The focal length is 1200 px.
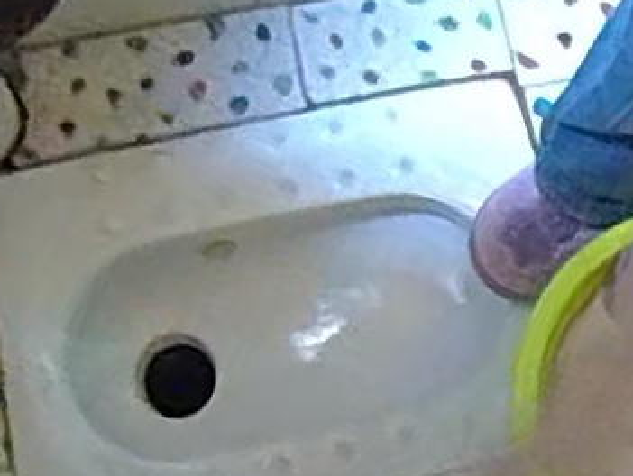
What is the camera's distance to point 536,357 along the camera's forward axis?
1.01 metres

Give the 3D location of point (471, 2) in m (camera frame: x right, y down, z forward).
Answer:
(0.162, -0.246, 1.231)

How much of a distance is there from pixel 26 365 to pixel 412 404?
1.200 ft

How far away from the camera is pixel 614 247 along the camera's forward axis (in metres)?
1.03

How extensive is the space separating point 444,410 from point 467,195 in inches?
8.41

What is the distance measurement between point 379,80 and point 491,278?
0.24 meters

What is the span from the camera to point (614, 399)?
99.1cm

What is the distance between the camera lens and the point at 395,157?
3.962 ft

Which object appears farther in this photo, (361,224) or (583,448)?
(361,224)

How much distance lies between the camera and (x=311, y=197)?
119.9cm

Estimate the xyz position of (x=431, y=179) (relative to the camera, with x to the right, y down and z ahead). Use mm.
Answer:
(116, -59, 1197)

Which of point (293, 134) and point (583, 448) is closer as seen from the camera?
point (583, 448)

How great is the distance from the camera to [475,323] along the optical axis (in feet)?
3.72

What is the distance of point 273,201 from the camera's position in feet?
3.91

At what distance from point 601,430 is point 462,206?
288 millimetres

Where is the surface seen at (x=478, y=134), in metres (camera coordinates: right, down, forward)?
(0.165, -0.105, 1.202)

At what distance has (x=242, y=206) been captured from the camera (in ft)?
3.94

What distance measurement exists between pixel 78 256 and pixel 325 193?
0.809ft

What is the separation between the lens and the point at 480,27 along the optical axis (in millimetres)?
1226

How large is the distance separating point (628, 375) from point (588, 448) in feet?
0.23
